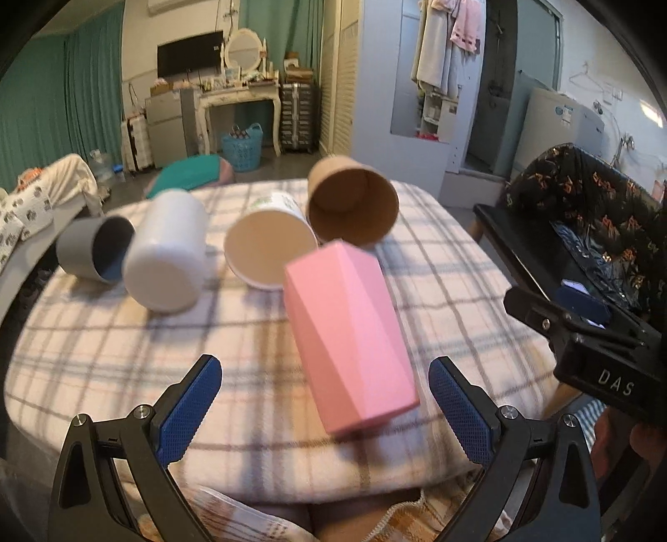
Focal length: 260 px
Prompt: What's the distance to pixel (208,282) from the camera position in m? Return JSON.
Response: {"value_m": 0.215}

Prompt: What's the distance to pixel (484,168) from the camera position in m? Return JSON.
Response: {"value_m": 1.545}

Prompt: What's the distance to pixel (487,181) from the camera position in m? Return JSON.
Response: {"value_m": 1.400}

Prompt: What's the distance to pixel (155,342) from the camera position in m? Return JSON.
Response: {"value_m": 0.165}

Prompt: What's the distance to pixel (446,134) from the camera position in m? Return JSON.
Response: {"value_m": 1.168}

